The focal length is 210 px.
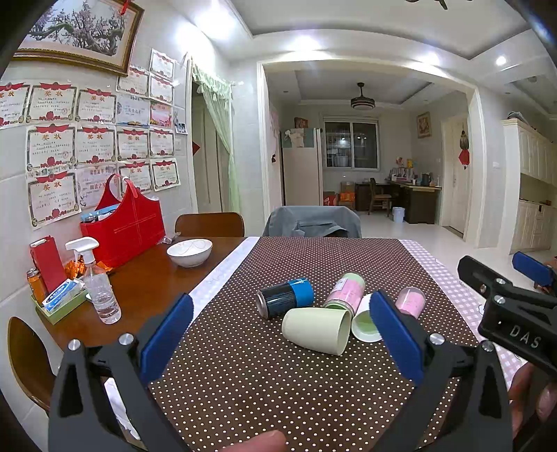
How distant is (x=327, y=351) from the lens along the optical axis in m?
0.295

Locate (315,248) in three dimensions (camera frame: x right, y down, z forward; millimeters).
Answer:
(132, 57, 793)

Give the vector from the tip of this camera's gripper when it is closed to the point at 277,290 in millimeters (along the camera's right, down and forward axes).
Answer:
(-4, 82, 293)

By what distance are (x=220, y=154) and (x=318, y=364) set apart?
2.454 meters

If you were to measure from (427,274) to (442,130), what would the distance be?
13.029 ft

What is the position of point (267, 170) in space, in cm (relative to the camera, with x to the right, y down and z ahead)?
(-14.9, -75.1, 250.6)

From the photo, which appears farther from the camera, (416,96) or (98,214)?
(416,96)

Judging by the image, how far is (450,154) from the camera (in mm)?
2834

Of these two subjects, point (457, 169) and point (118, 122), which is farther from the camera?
point (457, 169)

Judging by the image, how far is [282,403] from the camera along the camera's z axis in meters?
0.231

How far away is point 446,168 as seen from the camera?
2943 millimetres

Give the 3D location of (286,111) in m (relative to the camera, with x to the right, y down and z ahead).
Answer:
(0.132, -2.674, 4.163)

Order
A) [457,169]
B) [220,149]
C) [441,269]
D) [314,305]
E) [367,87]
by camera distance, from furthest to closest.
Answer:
[367,87] > [457,169] > [220,149] > [441,269] > [314,305]

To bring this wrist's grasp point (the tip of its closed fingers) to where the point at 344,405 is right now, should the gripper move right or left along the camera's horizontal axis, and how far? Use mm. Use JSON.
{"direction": "right", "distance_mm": 90}

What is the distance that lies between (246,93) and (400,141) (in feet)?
13.050

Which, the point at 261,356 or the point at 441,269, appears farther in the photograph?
the point at 441,269

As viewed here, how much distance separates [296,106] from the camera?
4.447 metres

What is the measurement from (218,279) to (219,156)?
209.3 centimetres

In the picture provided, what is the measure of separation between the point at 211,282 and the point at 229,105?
7.542ft

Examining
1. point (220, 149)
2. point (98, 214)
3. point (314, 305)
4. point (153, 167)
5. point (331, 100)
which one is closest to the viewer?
point (314, 305)

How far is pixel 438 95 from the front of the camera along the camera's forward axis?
2.498 meters

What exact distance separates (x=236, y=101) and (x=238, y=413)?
9.119ft

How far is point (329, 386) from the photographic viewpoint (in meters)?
0.255

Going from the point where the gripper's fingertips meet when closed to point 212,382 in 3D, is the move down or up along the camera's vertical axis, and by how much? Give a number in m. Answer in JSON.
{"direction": "down", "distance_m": 0.201}

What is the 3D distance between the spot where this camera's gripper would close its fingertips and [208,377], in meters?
0.271

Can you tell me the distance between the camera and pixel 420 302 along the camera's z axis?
346 mm

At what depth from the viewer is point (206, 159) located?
91.30 inches
